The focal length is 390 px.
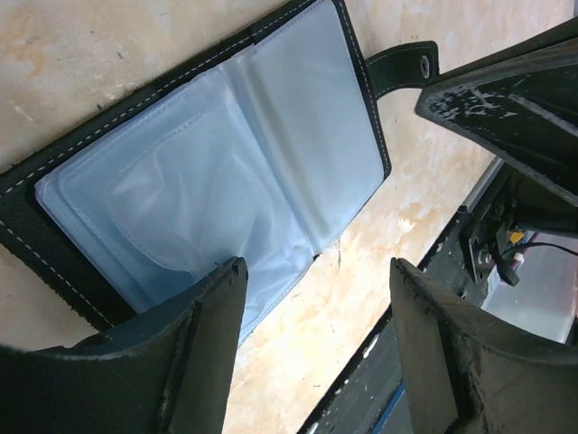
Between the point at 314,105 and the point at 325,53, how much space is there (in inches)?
0.87

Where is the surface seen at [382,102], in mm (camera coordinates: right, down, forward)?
(52, -63, 211)

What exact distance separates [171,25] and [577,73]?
0.137 metres

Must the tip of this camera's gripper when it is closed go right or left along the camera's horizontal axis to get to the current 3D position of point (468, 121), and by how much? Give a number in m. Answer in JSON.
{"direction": "right", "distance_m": 0.063}

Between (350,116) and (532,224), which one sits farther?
(532,224)

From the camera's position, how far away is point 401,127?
228 millimetres

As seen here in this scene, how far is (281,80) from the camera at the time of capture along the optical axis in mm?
151

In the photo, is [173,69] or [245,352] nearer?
[173,69]

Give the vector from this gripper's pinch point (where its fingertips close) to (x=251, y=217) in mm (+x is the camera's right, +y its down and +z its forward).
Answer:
(-25, -19, 4)

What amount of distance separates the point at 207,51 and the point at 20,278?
0.298 feet

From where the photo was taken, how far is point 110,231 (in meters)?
0.116

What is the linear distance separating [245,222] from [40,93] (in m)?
0.075

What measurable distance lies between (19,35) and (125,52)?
0.085ft

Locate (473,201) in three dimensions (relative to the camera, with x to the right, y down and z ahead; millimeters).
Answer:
(155, -13, 315)

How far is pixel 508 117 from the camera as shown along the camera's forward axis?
0.478 feet

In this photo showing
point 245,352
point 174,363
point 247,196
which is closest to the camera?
point 174,363

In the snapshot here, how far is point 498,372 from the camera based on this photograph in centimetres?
5.9

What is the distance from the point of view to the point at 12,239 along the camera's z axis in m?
0.102

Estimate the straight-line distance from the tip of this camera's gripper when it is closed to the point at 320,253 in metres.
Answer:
0.037

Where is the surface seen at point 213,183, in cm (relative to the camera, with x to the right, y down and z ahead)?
(-2.6, -1.1, 13.8)

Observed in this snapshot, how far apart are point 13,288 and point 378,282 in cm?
18.6

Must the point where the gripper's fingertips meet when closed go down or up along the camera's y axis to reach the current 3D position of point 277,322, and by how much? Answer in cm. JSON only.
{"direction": "down", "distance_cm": 3.1}

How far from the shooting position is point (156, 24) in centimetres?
12.5

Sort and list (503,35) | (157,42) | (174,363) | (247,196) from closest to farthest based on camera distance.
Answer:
(174,363) → (157,42) → (247,196) → (503,35)

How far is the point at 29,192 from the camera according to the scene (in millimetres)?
103

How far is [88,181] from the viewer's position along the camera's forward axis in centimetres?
11.0
